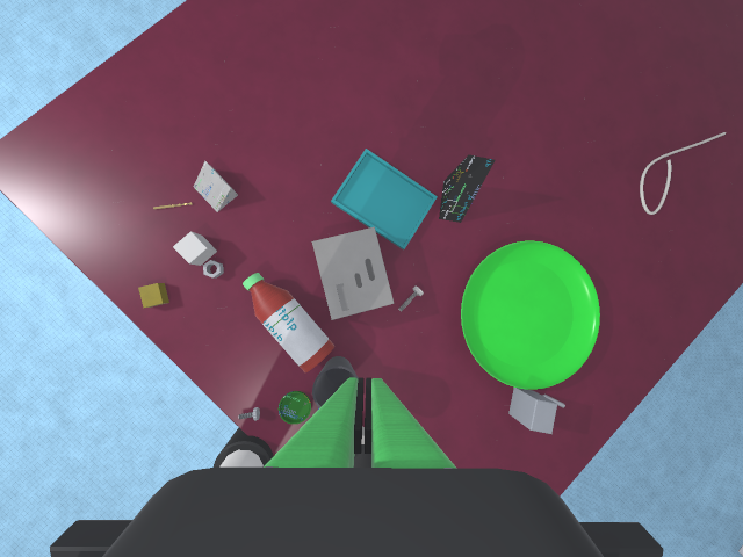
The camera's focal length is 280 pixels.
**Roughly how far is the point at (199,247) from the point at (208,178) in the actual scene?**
11.6cm

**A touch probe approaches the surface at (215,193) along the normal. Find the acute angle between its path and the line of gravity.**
36 degrees

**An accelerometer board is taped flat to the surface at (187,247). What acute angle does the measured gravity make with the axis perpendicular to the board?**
0 degrees

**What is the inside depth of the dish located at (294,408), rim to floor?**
0.8cm

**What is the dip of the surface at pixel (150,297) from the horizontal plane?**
0 degrees

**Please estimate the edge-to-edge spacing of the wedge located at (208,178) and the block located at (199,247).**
4.6cm

